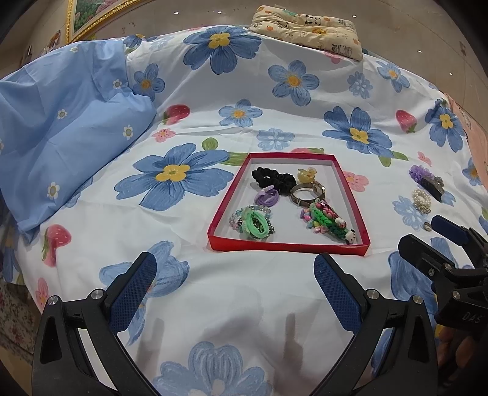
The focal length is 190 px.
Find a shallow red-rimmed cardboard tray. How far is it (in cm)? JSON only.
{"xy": [222, 244], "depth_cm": 23.6}
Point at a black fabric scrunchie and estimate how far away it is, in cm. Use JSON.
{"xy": [267, 176], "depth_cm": 37.9}
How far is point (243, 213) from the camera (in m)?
0.275
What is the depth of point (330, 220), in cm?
23.9
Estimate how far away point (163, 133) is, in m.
0.578
